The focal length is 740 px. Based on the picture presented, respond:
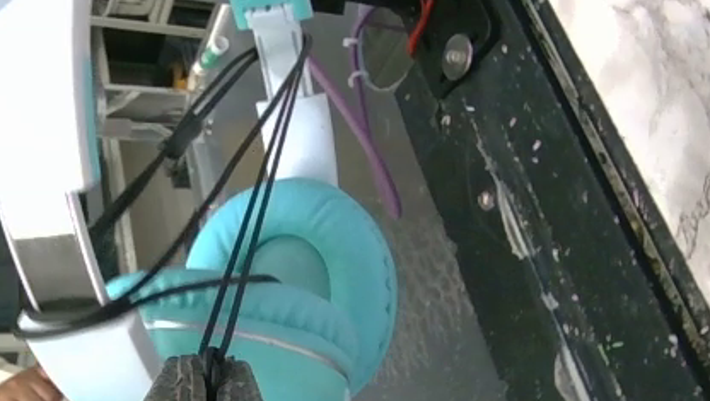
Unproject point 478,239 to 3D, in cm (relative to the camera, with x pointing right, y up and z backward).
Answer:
(7.9, -2.7, -50.5)

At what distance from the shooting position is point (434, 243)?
547mm

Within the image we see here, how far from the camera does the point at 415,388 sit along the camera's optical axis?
1.832 feet

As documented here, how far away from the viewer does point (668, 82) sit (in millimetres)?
395

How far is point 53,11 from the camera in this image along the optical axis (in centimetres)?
13.0

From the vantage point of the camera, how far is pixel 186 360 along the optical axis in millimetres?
133

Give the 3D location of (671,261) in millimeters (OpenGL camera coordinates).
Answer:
(152, -32, -386)

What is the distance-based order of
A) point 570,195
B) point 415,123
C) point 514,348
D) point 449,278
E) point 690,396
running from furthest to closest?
point 415,123 > point 449,278 > point 514,348 > point 570,195 > point 690,396

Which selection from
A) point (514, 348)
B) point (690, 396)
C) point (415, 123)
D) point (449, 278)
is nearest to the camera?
point (690, 396)

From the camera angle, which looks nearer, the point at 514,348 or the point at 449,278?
the point at 514,348

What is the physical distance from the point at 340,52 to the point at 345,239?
433mm

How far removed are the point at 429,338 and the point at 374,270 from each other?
0.29 m

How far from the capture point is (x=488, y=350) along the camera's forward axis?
490mm

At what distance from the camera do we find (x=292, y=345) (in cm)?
21.9

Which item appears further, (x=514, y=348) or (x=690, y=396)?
(x=514, y=348)

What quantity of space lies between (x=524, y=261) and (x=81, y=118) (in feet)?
1.21

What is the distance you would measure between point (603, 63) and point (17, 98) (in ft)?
1.17

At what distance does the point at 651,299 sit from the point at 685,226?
40mm

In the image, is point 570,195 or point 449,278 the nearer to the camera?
point 570,195

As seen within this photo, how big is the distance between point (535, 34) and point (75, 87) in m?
0.38

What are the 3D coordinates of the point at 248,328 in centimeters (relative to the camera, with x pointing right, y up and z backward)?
(-3.2, -3.8, -21.7)

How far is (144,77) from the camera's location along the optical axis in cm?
287.6

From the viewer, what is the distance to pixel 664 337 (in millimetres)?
384
